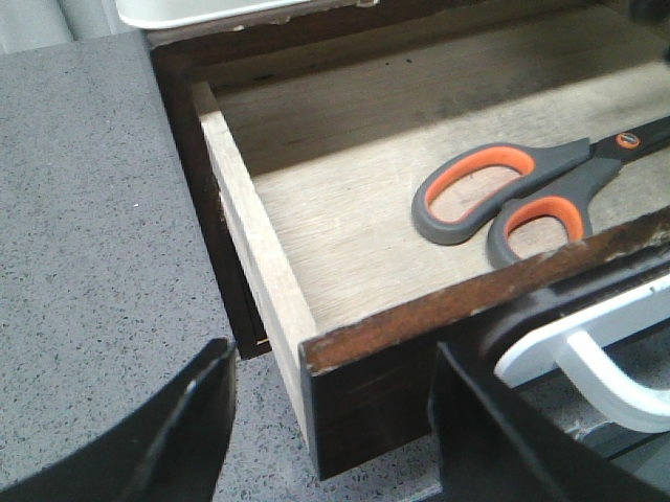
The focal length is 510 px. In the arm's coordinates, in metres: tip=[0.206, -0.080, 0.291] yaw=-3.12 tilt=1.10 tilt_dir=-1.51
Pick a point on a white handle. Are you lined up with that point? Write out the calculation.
White handle: at (639, 407)
Going straight down, the gripper lands at: (333, 376)
Offset right in the picture ≈ 0.076 m
Offset up in the picture ≈ 0.001 m
Picture right, in the arm's axes = (cos(yaw), sin(yaw)) = (cos(-3.12), sin(-3.12)) = (-1.000, -0.022)
Picture up, in the arm's axes = (-sin(yaw), cos(yaw)) = (0.022, -1.000)
Move = offset right × picture right + offset up × picture up = 0.076 × (-1.000, -0.022) + 0.001 × (0.022, -1.000) = (-0.076, -0.003) m
Target = tip + move = (0.206, -0.080) + (-0.076, -0.003) = (0.130, -0.083) m
Length of the move = √((-0.076)² + (-0.003)²) = 0.076 m
Lined up (within 0.02 m)? 0.076 ≥ 0.02, so no
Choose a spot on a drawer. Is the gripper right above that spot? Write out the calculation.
Drawer: at (329, 110)
Going straight down, the gripper lands at: (333, 376)
Offset right in the picture ≈ -0.007 m
Offset up in the picture ≈ 0.183 m
Picture right, in the arm's axes = (cos(yaw), sin(yaw)) = (cos(-3.12), sin(-3.12)) = (-1.000, -0.022)
Picture up, in the arm's axes = (-sin(yaw), cos(yaw)) = (0.022, -1.000)
Move = offset right × picture right + offset up × picture up = -0.007 × (-1.000, -0.022) + 0.183 × (0.022, -1.000) = (0.011, -0.183) m
Target = tip + move = (0.206, -0.080) + (0.011, -0.183) = (0.217, -0.263) m
Length of the move = √(0.011² + (-0.183)²) = 0.183 m
Lined up (within 0.02 m)? 0.183 ≥ 0.02, so no
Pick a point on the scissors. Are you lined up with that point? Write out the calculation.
Scissors: at (559, 180)
Going straight down, the gripper lands at: (333, 376)
Offset right in the picture ≈ 0.104 m
Offset up in the picture ≈ 0.132 m
Picture right, in the arm's axes = (cos(yaw), sin(yaw)) = (cos(-3.12), sin(-3.12)) = (-1.000, -0.022)
Picture up, in the arm's axes = (-sin(yaw), cos(yaw)) = (0.022, -1.000)
Move = offset right × picture right + offset up × picture up = 0.104 × (-1.000, -0.022) + 0.132 × (0.022, -1.000) = (-0.101, -0.134) m
Target = tip + move = (0.206, -0.080) + (-0.101, -0.134) = (0.105, -0.214) m
Length of the move = √((-0.101)² + (-0.134)²) = 0.168 m
Lined up (within 0.02 m)? 0.168 ≥ 0.02, so no
